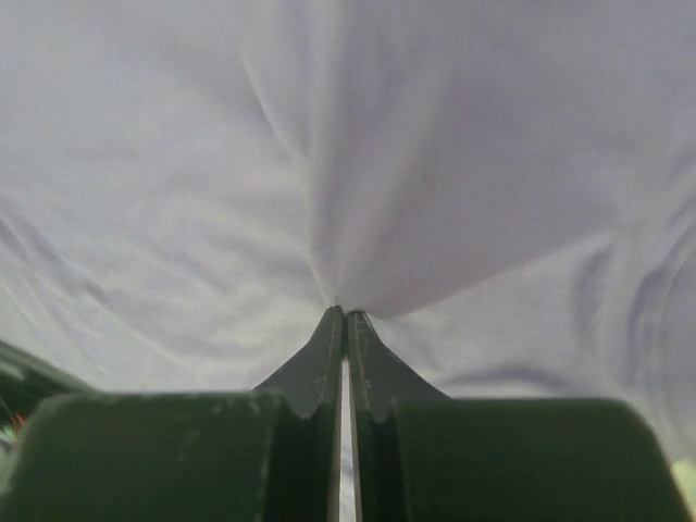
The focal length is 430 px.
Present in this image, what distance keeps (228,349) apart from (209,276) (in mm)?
64

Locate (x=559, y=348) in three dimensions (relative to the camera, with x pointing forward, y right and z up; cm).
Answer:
(24.9, 12.4, -4.9)

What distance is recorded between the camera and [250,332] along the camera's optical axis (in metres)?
0.321

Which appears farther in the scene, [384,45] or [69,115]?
[69,115]

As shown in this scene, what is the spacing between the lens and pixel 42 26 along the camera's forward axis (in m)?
0.263

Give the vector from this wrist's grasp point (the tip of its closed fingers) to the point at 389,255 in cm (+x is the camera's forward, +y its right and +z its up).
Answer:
(10.6, 2.4, 2.4)

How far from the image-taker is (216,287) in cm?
31.5

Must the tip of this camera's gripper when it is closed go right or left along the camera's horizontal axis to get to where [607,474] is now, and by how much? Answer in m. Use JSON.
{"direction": "right", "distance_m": 0.019}

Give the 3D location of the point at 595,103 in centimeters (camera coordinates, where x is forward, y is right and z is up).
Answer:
(19.4, 11.3, 7.6)

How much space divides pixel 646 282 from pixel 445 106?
142mm

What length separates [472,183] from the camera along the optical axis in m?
0.225

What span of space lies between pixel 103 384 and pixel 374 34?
0.391 meters

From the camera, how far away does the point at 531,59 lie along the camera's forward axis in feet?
0.624

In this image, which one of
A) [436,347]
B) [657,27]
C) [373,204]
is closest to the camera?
[657,27]

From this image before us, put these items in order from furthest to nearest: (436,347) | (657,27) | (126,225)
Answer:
1. (126,225)
2. (436,347)
3. (657,27)

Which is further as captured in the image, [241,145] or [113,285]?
[113,285]

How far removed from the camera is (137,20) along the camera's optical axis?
0.243 meters

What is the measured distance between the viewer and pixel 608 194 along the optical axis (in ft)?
0.694

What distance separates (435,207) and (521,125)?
0.059 m

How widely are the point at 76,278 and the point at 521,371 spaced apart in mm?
352

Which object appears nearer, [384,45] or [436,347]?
[384,45]

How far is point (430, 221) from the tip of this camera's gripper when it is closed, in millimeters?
110

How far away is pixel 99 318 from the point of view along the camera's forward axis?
36.0 centimetres

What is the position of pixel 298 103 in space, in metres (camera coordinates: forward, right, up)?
(0.229, -0.029, 0.089)

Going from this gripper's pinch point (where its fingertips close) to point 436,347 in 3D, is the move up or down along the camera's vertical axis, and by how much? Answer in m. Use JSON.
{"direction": "down", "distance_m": 0.035}

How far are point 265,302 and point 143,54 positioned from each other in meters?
0.177

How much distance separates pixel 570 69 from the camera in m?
0.189
